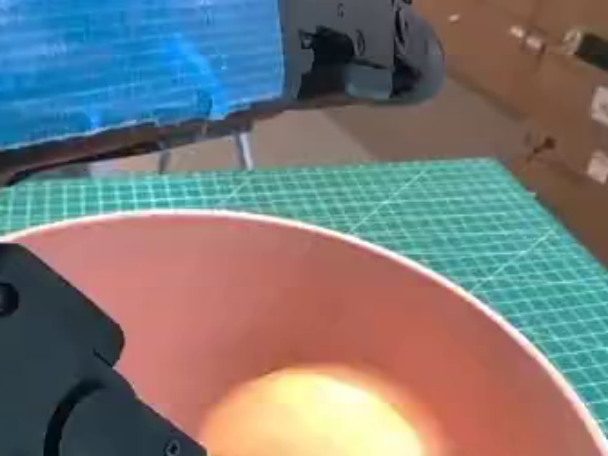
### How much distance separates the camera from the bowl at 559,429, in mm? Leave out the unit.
170

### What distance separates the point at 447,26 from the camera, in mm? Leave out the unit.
2308

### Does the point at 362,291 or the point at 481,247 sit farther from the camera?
point at 481,247

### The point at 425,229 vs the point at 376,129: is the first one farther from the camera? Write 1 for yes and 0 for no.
0

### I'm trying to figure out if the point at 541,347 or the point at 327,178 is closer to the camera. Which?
point at 541,347

